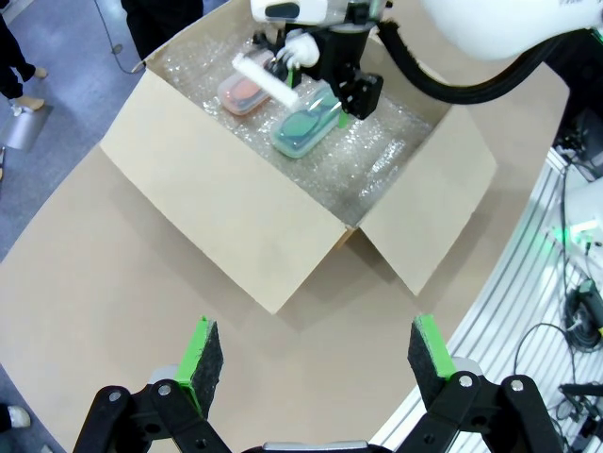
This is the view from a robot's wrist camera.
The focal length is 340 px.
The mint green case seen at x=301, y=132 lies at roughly 45.9 cm from the camera.
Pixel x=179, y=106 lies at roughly 38.7 cm from the camera.
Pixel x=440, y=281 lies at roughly 45.4 cm from the camera.
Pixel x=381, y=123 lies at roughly 49.6 cm from the camera.
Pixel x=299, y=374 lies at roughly 41.1 cm from the camera.
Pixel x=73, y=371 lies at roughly 38.1 cm from the camera.
